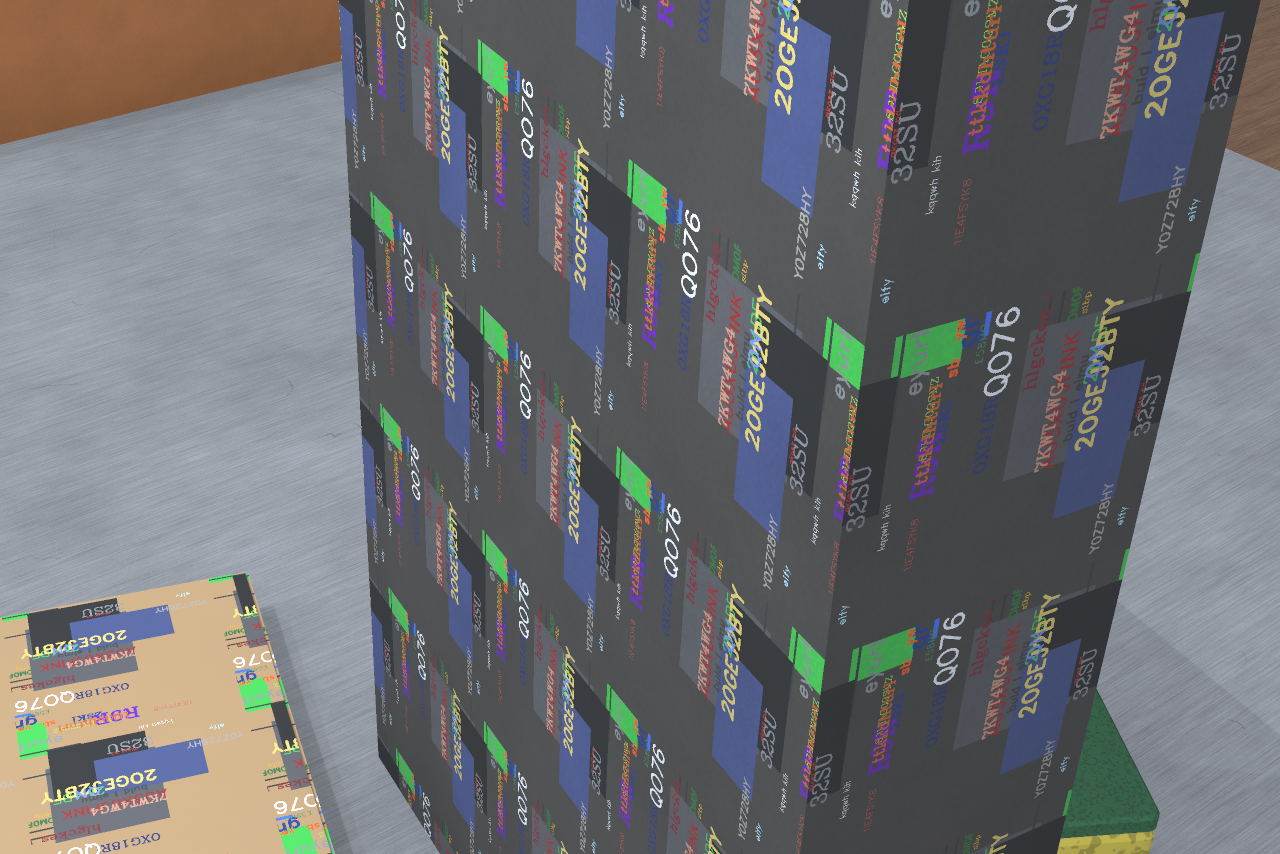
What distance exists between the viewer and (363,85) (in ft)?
1.262

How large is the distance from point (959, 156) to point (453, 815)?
0.275m

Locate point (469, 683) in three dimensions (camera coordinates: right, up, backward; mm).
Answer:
(-39, -59, -421)

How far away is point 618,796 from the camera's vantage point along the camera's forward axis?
359 mm

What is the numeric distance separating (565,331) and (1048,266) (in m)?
0.101

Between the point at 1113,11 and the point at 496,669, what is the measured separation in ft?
0.721

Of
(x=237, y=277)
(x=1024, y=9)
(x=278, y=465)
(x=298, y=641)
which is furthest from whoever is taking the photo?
(x=237, y=277)

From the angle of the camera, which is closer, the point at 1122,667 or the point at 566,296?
the point at 566,296

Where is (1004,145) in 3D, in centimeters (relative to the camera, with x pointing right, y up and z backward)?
(4.7, 3.7, -23.7)

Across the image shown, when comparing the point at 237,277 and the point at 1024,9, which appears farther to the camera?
the point at 237,277

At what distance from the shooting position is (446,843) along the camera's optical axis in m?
0.469

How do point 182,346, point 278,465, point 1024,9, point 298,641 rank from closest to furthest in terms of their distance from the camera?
point 1024,9
point 298,641
point 278,465
point 182,346

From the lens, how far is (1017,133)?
23.7 cm

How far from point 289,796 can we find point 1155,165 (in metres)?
0.300

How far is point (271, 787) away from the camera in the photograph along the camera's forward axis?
472 mm

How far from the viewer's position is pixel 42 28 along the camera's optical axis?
2.652ft

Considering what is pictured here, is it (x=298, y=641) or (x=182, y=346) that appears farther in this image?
(x=182, y=346)

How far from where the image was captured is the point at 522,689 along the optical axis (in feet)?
1.284

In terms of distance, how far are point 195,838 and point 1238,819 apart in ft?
0.917

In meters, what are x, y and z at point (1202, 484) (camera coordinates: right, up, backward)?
(0.196, -0.020, -0.635)

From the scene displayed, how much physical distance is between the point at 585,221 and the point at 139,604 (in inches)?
10.87

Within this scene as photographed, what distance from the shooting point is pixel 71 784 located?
0.470 metres

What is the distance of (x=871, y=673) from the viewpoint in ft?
0.922
